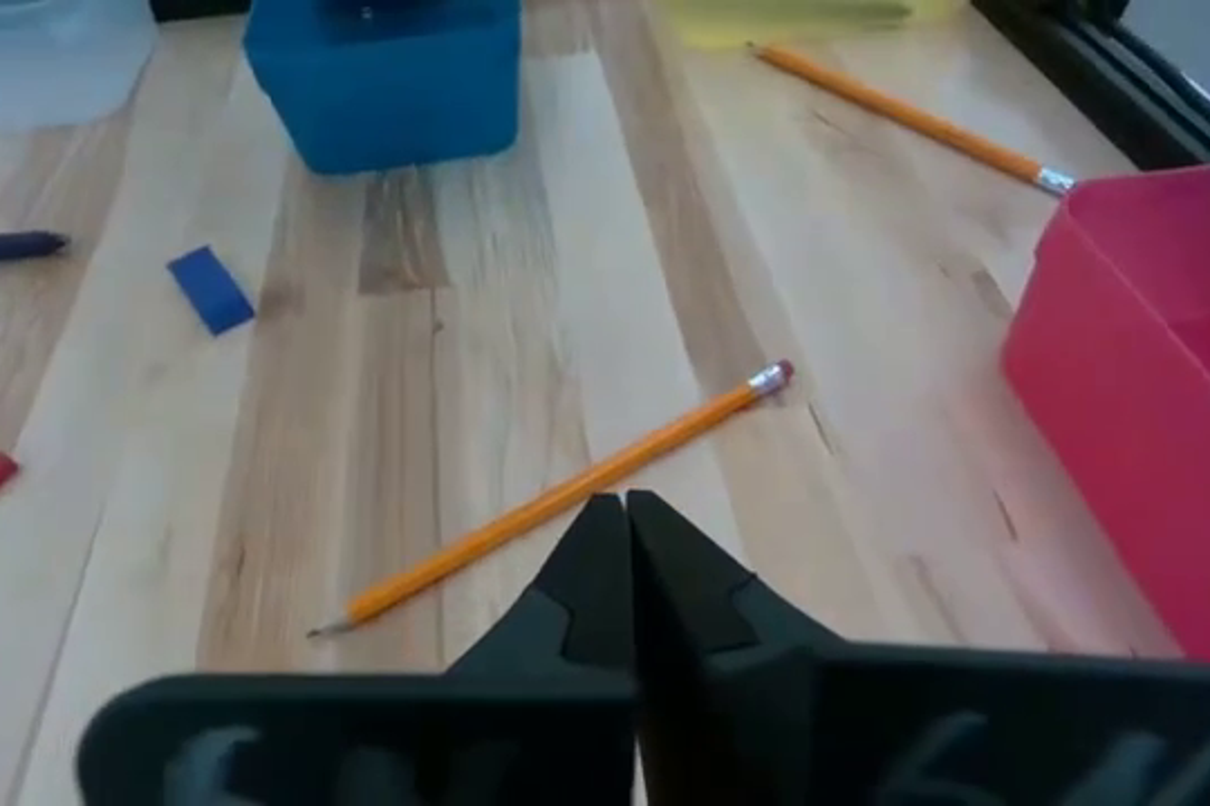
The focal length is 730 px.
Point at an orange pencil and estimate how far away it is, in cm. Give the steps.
Location: (697, 422)
Endpoints: (313, 635), (792, 367)
Span in pixels = sqrt((792 - 313)^2 + (635 - 367)^2) = 549 px
True span: about 18.9 cm
Distance = focal length * true span / span in pixels = 730 * 18.9 / 549 = 25.1 cm
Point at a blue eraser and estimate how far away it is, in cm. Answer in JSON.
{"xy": [211, 289], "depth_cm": 31.2}
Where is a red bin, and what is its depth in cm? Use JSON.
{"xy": [1121, 343], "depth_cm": 20.5}
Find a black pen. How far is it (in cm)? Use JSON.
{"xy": [1, 247], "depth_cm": 34.1}
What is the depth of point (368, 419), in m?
0.274
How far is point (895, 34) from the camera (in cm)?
41.2
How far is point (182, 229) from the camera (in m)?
0.351
